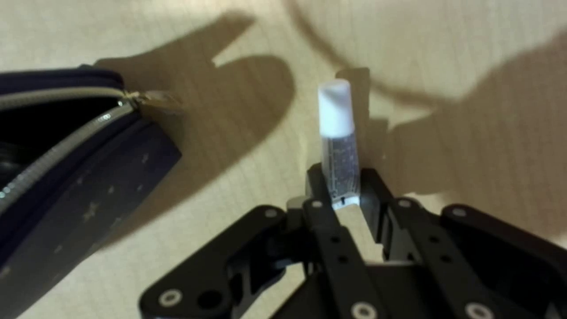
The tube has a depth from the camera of 0.152 metres.
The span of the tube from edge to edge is 0.016 metres.
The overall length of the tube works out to 0.062 metres.
